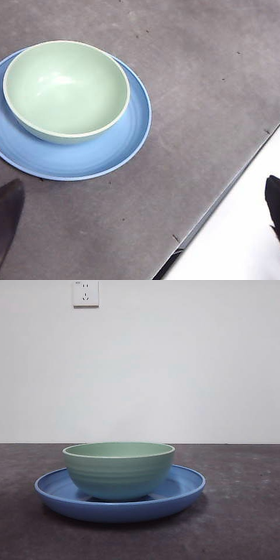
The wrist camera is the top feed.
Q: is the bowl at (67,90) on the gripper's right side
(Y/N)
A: N.
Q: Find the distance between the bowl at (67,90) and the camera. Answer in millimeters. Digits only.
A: 430
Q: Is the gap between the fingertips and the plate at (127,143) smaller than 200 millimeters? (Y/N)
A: N.
